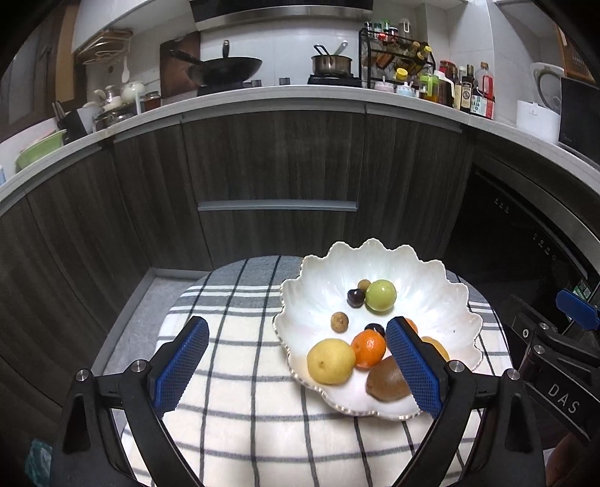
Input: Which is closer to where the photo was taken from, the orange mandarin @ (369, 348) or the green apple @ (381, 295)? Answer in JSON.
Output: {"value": "orange mandarin"}
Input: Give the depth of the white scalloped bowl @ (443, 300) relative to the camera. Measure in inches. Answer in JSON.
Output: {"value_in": 12.0}
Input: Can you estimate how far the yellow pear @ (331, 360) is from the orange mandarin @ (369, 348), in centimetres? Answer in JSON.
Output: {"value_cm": 5.7}
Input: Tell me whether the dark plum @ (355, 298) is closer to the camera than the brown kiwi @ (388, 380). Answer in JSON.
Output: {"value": false}
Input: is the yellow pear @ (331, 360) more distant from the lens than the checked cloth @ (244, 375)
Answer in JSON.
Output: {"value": false}
